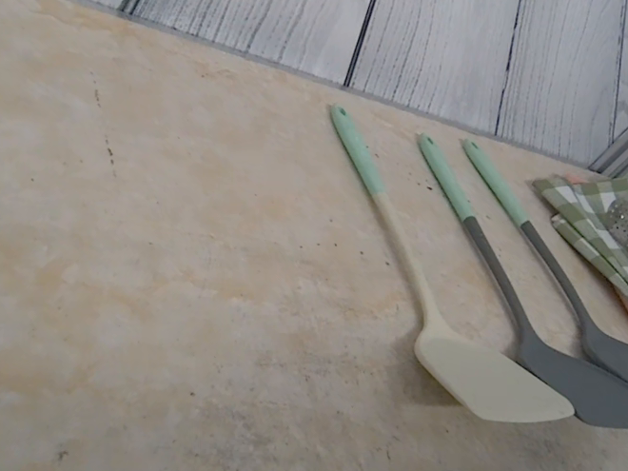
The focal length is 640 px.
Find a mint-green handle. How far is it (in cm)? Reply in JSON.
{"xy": [471, 147], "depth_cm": 66.3}
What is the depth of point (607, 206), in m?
0.72
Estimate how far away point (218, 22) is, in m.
0.55
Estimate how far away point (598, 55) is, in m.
0.72
